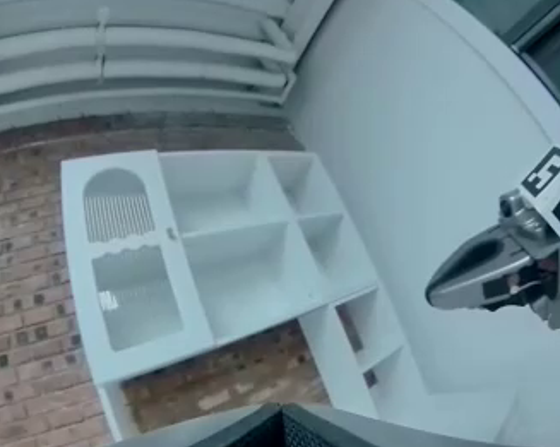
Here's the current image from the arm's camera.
Along the viewing direction, how far away is pixel column 257, row 339? No need to be exact. Say it as you would aloud.
Answer: ninety-five centimetres
Along the viewing direction, how far away is pixel column 357, row 88? No need to be exact. Say it as you would aloud.
Answer: one hundred thirty-two centimetres
Along the viewing direction, how far away is pixel column 315, row 353? No need to be exact. Say it as you would aloud.
Answer: ninety-two centimetres
Along the viewing direction, how far away is pixel column 387, row 95? No need to be exact. Say it as you would aloud.
Answer: one hundred eighteen centimetres
